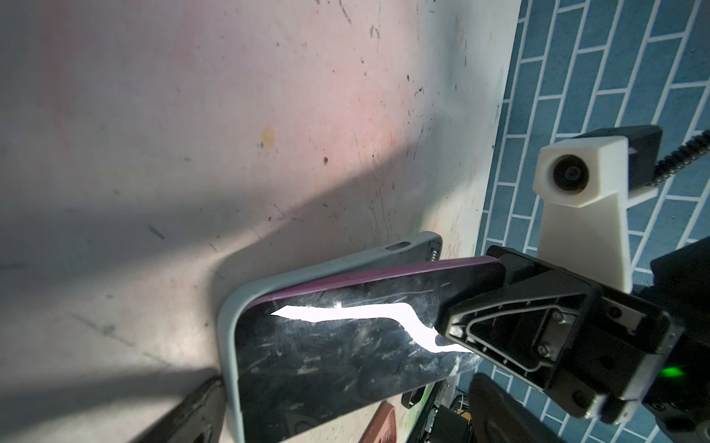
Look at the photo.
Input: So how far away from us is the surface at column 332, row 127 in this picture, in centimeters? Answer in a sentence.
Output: The surface at column 332, row 127 sits 11.8 cm from the camera.
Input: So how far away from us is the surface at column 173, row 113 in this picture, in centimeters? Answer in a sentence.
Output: The surface at column 173, row 113 sits 6.8 cm from the camera.
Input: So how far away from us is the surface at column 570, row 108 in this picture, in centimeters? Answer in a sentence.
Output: The surface at column 570, row 108 sits 45.6 cm from the camera.
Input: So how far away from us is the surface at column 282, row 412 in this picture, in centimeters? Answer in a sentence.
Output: The surface at column 282, row 412 sits 10.3 cm from the camera.
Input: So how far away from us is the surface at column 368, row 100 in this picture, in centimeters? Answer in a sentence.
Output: The surface at column 368, row 100 sits 13.6 cm from the camera.
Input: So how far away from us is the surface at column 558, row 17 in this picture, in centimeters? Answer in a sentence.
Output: The surface at column 558, row 17 sits 43.5 cm from the camera.
